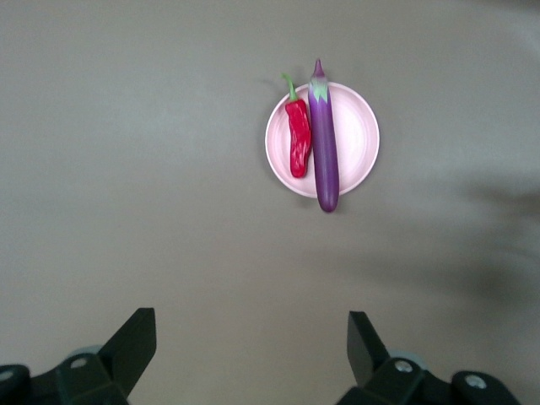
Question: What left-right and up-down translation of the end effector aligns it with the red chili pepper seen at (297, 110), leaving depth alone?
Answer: That's 5 centimeters right and 19 centimeters up.

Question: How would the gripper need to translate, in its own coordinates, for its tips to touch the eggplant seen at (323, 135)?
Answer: Looks like 9 centimeters right, 15 centimeters up and 39 centimeters forward.

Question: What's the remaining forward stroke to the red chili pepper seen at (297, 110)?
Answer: Close to 40 centimeters.

